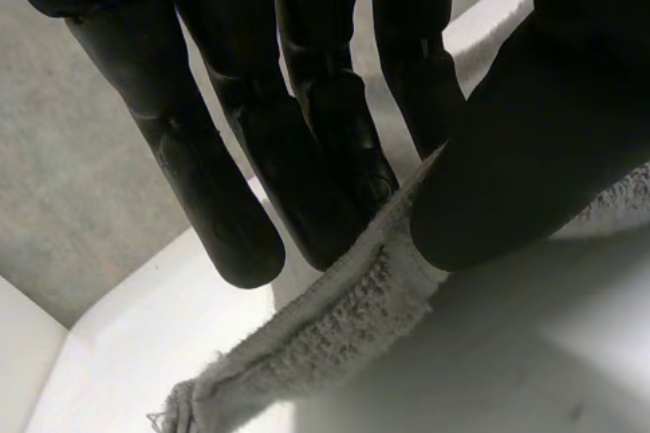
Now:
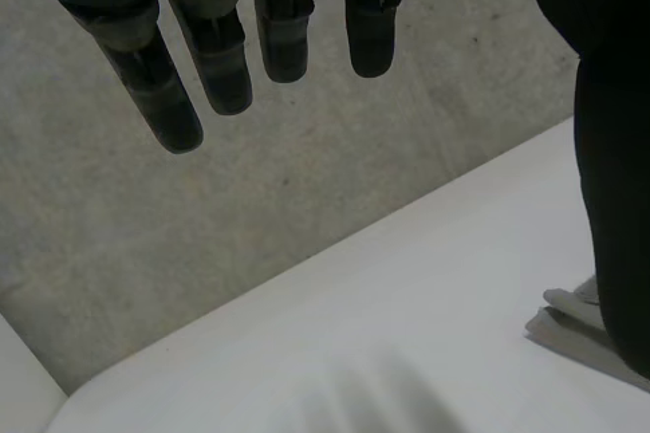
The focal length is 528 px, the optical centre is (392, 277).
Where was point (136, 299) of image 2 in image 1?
[113, 224]
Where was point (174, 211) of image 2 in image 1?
[131, 126]
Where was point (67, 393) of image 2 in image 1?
[67, 327]
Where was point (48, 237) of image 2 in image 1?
[7, 173]
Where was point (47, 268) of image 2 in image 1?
[14, 206]
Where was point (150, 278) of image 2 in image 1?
[122, 200]
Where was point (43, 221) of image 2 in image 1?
out of view
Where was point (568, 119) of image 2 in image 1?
out of view
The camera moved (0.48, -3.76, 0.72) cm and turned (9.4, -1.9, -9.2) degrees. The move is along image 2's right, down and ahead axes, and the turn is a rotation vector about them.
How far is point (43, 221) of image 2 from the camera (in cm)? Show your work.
In image 1: out of view, so can't triangulate
Depth by eye ≈ 59.5 cm
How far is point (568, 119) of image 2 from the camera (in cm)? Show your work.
In image 1: out of view, so can't triangulate
Depth by eye ≈ 73.9 cm
